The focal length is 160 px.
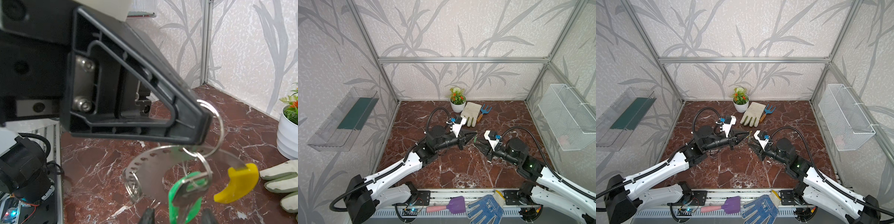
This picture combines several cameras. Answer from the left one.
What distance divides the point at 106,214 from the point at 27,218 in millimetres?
167

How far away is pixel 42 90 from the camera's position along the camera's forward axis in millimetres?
98

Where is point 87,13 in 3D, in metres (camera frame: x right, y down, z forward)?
(-0.027, -0.042, 0.084)

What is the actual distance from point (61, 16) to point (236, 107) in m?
0.688

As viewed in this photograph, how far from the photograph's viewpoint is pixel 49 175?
19.10 inches

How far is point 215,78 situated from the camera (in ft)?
2.744

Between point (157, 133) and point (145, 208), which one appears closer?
point (157, 133)

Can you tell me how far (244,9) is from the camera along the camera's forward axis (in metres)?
0.596

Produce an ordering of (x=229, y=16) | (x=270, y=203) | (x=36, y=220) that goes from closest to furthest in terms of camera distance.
(x=270, y=203)
(x=36, y=220)
(x=229, y=16)

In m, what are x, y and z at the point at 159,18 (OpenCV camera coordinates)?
(0.051, -0.361, 0.701)

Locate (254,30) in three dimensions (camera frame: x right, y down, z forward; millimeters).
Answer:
(402, -292, 580)

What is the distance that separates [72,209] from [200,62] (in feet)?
2.631

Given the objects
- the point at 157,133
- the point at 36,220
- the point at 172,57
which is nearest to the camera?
the point at 157,133

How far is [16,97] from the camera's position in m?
0.097

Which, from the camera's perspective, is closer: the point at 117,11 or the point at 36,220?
the point at 117,11

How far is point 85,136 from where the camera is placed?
0.099m

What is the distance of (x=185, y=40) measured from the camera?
78.3 cm

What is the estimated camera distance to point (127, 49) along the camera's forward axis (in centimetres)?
7.8

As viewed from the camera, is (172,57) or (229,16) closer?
(229,16)

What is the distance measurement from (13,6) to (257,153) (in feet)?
1.758

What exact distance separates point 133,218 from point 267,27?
27.48 inches

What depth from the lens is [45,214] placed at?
1.286ft

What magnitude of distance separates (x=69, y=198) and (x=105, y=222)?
123 mm
